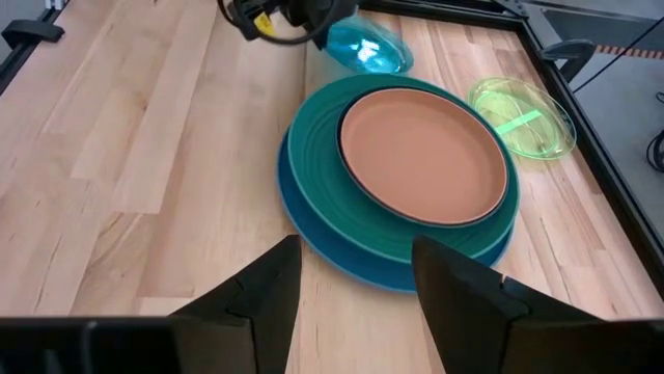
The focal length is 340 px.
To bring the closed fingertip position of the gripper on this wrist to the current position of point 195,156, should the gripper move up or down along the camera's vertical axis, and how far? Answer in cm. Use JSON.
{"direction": "up", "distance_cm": 5.3}

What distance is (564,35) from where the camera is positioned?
219.7cm

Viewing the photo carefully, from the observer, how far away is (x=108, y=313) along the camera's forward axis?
0.265 m

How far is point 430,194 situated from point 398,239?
0.217ft

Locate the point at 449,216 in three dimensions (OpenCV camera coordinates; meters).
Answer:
(0.114, 0.026, 0.318)

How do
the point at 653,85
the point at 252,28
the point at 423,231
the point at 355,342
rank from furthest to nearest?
1. the point at 653,85
2. the point at 252,28
3. the point at 423,231
4. the point at 355,342

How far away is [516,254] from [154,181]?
383mm

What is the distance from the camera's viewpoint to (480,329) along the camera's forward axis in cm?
6.9

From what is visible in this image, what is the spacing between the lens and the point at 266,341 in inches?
2.49

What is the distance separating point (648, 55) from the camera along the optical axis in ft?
7.389

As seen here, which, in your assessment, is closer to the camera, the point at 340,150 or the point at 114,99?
the point at 340,150

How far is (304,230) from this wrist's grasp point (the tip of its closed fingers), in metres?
0.200

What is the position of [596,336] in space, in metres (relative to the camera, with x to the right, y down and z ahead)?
(0.035, 0.019, 0.044)

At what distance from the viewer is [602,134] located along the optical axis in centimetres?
175.6

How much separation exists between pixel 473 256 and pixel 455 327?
0.803 ft

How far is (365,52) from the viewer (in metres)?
0.486

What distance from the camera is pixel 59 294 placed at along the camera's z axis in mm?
266

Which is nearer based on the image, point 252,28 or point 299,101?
point 252,28

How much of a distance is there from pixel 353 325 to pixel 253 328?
0.256 metres

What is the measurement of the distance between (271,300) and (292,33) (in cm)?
49.8

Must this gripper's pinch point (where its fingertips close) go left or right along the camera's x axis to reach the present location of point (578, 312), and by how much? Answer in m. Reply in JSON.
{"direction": "right", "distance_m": 0.036}

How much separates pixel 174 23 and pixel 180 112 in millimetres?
173

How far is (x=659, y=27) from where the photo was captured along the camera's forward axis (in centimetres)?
248.0

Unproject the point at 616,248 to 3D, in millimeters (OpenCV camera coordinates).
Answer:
(331, 69, 383)

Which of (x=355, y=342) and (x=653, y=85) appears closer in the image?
(x=355, y=342)

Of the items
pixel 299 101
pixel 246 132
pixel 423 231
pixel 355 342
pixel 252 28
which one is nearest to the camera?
pixel 355 342

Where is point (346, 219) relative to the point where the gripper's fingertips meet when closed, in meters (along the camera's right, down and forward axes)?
(0.004, 0.009, 0.193)
